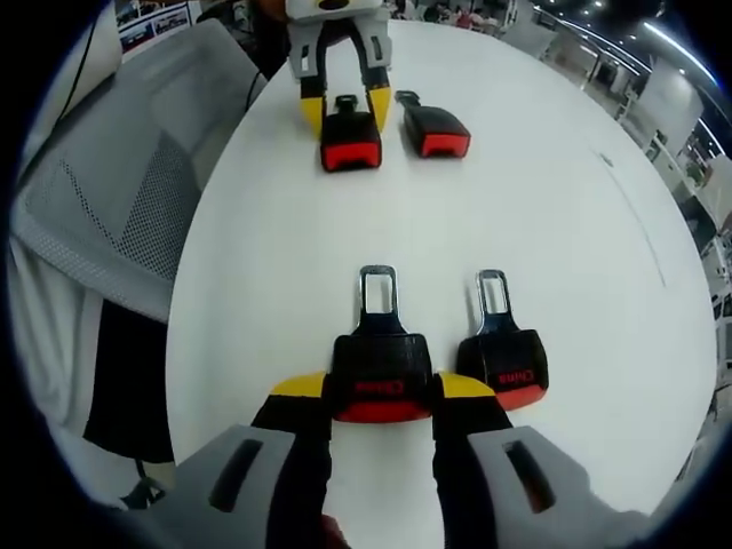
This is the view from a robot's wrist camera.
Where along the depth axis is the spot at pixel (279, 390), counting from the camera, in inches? approximately 3.4 in
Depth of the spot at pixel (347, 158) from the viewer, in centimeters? approximately 18.9 cm
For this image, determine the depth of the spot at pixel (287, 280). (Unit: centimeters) approximately 16.0 cm
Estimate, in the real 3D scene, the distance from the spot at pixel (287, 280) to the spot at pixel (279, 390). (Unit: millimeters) approximately 88 mm
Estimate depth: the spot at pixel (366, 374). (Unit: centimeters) approximately 11.3 cm
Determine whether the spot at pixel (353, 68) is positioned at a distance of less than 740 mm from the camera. yes
